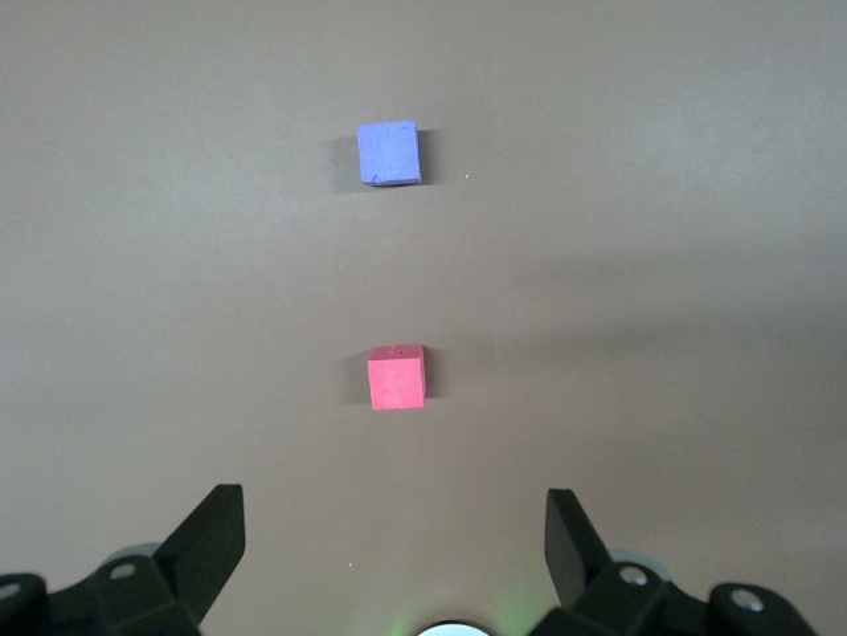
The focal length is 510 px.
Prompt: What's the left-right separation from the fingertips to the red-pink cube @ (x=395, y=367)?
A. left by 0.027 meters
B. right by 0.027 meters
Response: A

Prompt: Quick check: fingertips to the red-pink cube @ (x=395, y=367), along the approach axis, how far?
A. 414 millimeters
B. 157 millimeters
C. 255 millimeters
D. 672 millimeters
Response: A

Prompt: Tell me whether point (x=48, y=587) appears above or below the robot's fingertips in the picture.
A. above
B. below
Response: B

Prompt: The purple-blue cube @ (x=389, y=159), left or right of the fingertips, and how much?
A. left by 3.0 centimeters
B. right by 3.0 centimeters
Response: A

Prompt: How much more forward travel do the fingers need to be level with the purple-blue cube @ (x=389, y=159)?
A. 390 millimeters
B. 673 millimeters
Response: A

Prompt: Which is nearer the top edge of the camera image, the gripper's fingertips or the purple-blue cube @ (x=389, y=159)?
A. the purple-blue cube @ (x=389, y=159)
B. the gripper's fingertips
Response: A

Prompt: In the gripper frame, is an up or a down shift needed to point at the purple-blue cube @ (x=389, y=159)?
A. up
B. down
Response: A

